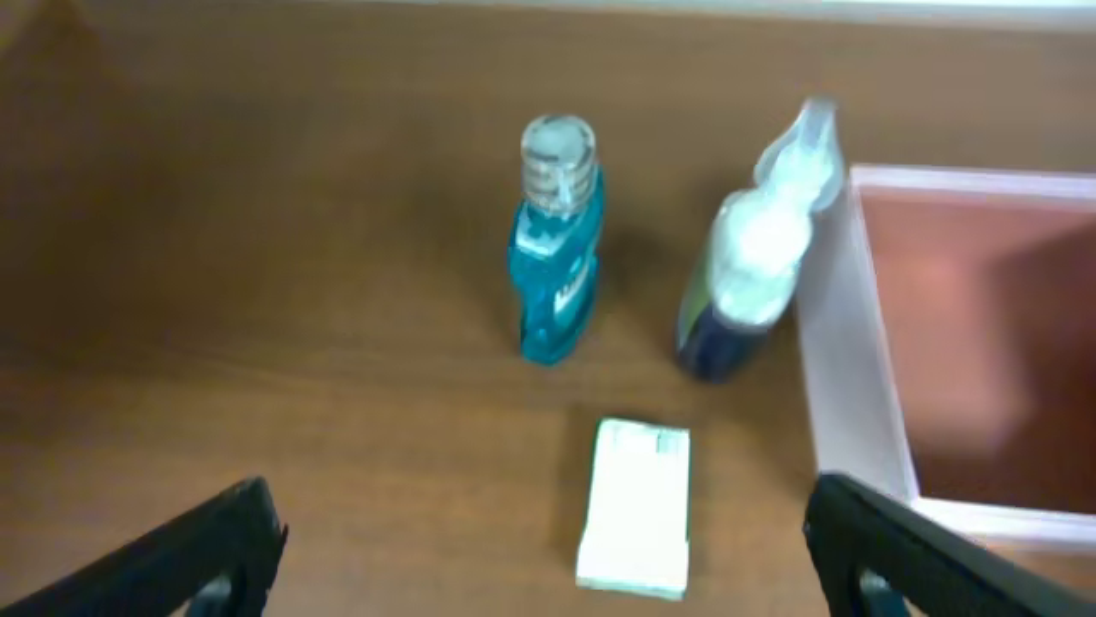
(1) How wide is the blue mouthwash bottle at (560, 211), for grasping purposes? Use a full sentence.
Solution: The blue mouthwash bottle at (560, 211) measures 0.043 m across.
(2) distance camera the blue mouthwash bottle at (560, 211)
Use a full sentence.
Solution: The blue mouthwash bottle at (560, 211) has a depth from the camera of 0.250 m.
